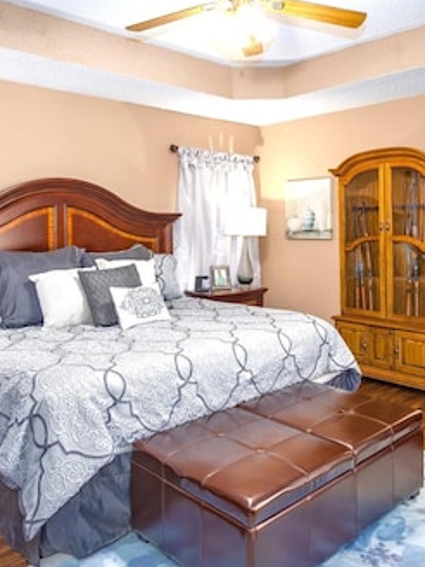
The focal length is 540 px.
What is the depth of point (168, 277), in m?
4.094
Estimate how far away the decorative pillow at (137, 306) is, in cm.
321.3
